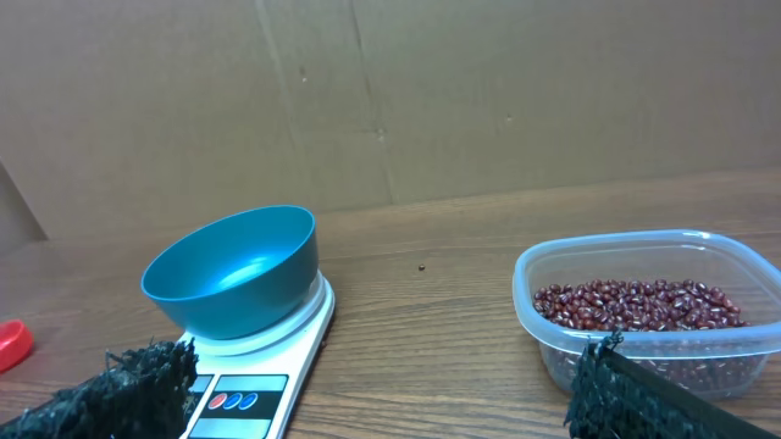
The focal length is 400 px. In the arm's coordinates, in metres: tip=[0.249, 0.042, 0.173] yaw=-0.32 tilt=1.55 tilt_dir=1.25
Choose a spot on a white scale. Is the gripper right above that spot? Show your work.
White scale: pixel (249, 389)
Where the gripper would land: below the image
Offset right in the image ~ -0.149 m
Offset up in the image ~ 0.158 m
Image right, in the arm's axes = (cos(yaw), sin(yaw)) = (cos(-0.32), sin(-0.32)) = (0.949, -0.315)
Image up, in the arm's axes = (-sin(yaw), cos(yaw)) = (0.315, 0.949)
Move = offset right * image right + offset up * image up = -0.149 * (0.949, -0.315) + 0.158 * (0.315, 0.949) = (-0.092, 0.197) m
Goal = tip + move = (0.249, 0.042) + (-0.092, 0.197) = (0.157, 0.239) m
Distance to move = sqrt((-0.092)**2 + 0.197**2) = 0.217 m
Lined up (within 0.02 m)? 0.217 >= 0.02, so no
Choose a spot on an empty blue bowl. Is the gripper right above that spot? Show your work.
Empty blue bowl: pixel (234, 271)
Where the gripper would land: below the image
Offset right in the image ~ -0.206 m
Offset up in the image ~ 0.307 m
Image right, in the arm's axes = (cos(yaw), sin(yaw)) = (cos(-0.32), sin(-0.32)) = (0.949, -0.315)
Image up, in the arm's axes = (-sin(yaw), cos(yaw)) = (0.315, 0.949)
Move = offset right * image right + offset up * image up = -0.206 * (0.949, -0.315) + 0.307 * (0.315, 0.949) = (-0.099, 0.356) m
Goal = tip + move = (0.249, 0.042) + (-0.099, 0.356) = (0.150, 0.398) m
Distance to move = sqrt((-0.099)**2 + 0.356**2) = 0.370 m
Lined up (within 0.02 m)? 0.370 >= 0.02, so no
